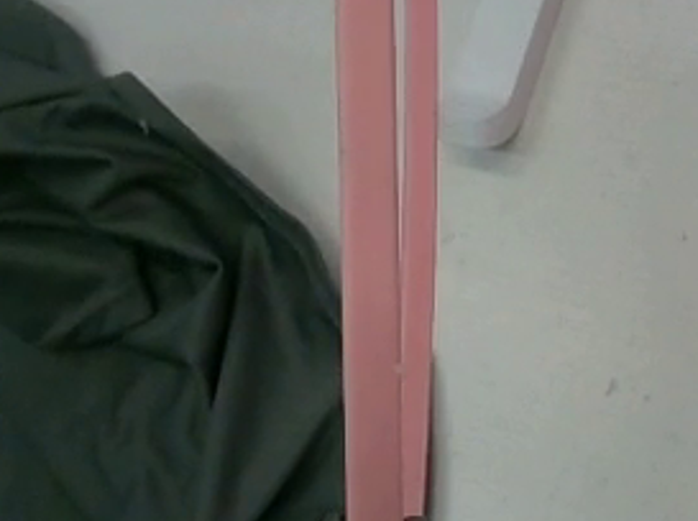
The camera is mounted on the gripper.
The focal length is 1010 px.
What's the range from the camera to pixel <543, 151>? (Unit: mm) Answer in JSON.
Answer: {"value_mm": 441}
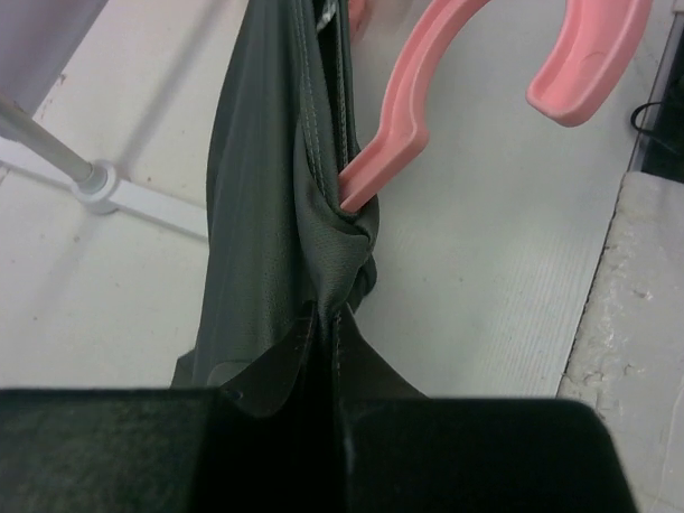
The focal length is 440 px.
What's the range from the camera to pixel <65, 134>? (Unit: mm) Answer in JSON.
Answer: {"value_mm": 560}
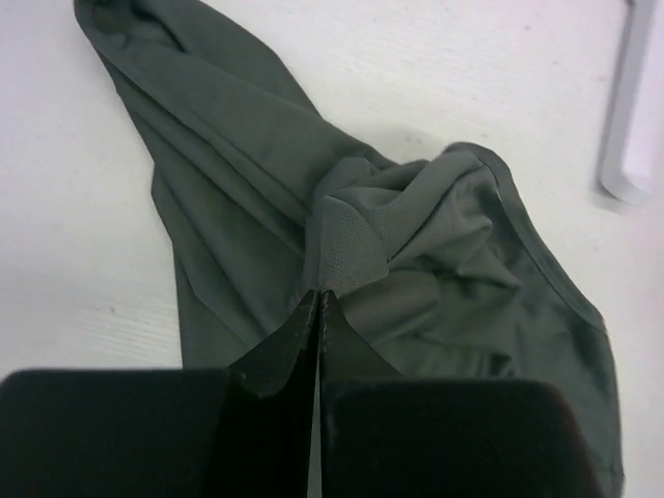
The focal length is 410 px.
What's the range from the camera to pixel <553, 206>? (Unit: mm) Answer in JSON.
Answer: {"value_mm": 314}
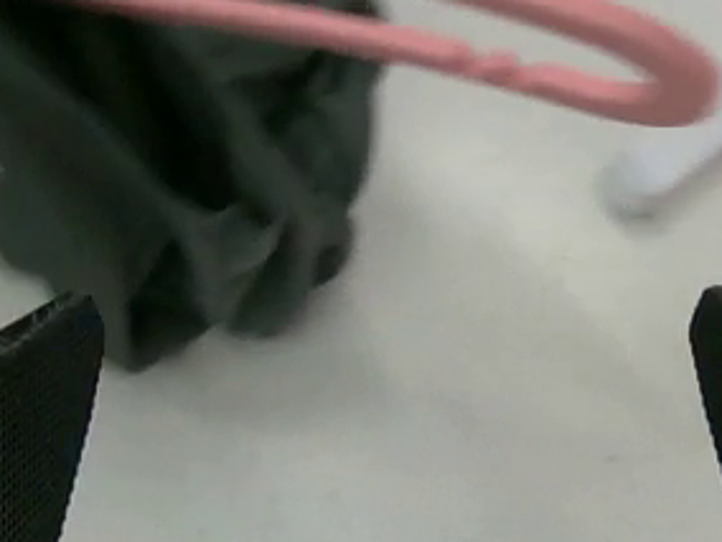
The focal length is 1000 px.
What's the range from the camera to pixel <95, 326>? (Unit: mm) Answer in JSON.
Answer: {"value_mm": 152}
